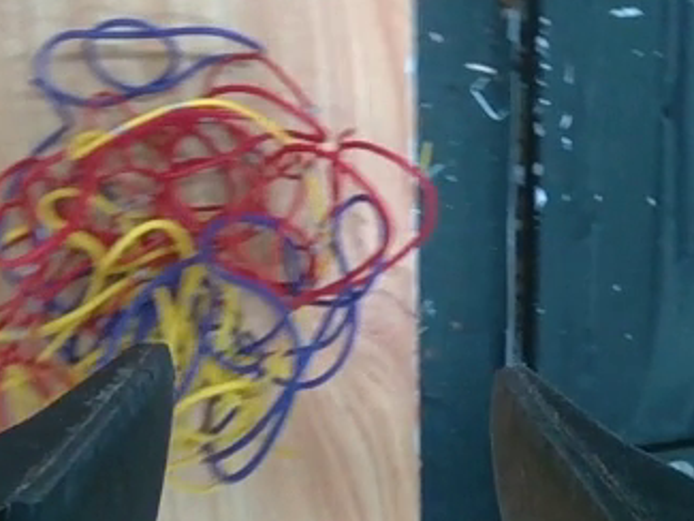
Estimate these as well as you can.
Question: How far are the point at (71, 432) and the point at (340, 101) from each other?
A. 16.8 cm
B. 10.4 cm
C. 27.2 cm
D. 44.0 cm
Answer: A. 16.8 cm

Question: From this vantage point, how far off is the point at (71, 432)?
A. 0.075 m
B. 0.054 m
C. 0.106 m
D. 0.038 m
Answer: C. 0.106 m

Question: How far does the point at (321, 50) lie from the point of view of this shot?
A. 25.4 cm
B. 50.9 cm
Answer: A. 25.4 cm

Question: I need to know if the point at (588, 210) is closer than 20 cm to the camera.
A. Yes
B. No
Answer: B. No

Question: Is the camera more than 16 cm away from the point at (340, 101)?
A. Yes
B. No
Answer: A. Yes

